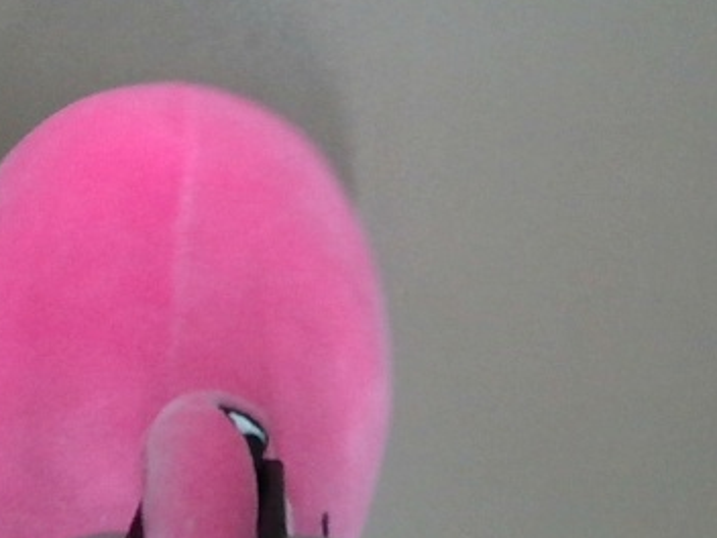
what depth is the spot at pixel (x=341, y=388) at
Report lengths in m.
0.249 m.
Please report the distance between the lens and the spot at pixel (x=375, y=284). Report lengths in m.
0.292 m.
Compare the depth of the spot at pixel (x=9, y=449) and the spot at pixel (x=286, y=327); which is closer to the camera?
The spot at pixel (x=9, y=449).
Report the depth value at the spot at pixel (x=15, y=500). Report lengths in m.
0.170 m.
